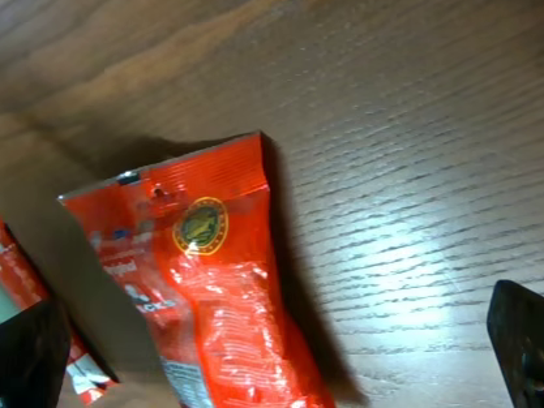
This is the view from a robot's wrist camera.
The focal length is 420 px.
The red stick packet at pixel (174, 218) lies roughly 11.6 centimeters from the fingertips.
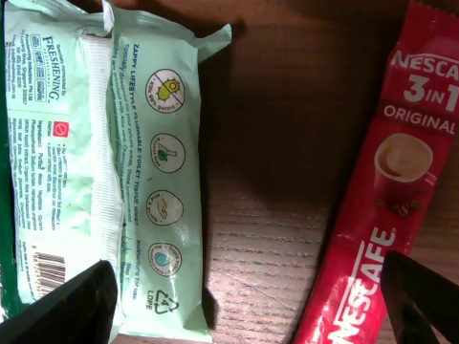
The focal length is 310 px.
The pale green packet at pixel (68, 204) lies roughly 6.7 centimeters from the fingertips.
